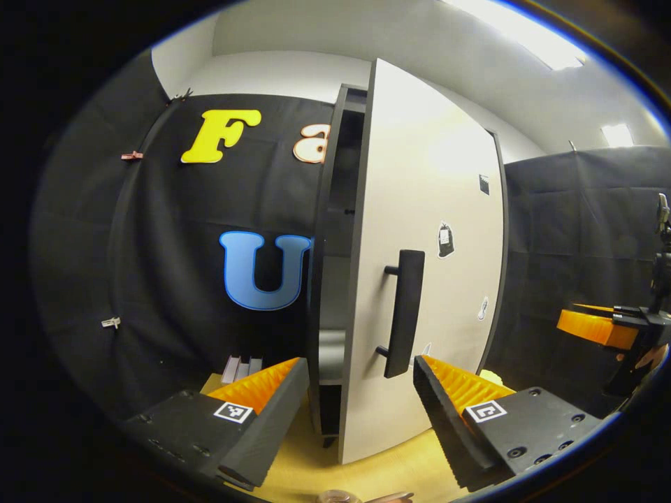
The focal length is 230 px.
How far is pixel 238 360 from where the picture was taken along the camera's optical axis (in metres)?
0.518

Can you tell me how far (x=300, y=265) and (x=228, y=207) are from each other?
1.184 ft

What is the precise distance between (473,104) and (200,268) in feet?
8.948

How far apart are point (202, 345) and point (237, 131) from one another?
0.972m

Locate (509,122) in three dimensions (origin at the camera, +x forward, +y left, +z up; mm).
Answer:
(1659, -2061, 1841)

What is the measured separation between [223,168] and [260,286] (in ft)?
1.717

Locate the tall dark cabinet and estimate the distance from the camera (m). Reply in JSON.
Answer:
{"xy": [326, 209], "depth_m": 0.319}

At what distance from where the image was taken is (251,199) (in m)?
0.759

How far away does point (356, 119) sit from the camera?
1.366ft

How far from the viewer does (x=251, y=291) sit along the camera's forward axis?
74.8 centimetres

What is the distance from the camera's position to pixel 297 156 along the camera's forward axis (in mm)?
819

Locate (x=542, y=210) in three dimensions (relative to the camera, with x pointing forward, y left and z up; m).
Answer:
(0.909, -1.259, 0.298)

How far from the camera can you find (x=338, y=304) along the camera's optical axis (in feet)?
2.073

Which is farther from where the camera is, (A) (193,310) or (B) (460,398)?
(A) (193,310)

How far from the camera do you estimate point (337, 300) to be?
63.1 cm

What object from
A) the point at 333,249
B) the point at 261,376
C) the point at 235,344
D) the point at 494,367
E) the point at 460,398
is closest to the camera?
the point at 460,398

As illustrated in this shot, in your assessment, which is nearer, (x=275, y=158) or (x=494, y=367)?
(x=275, y=158)

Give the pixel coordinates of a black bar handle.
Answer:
(403, 312)

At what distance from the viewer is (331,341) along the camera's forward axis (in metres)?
0.545
